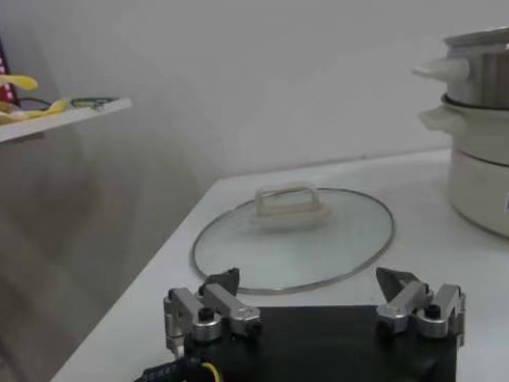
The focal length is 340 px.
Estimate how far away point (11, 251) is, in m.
0.953
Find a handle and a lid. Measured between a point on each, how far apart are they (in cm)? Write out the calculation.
Handle: at (448, 71), depth ≈ 37.4 cm
Lid: at (302, 237), depth ≈ 47.1 cm
Offset in the image plane ≈ 25.0 cm
Depth offset = 47.1 - 37.4 = 9.7 cm
Total distance = sqrt(offset in the image plane^2 + depth offset^2) = sqrt(25.0^2 + 9.7^2) = 26.8 cm
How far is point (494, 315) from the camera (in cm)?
29.2
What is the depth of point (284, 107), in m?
0.730
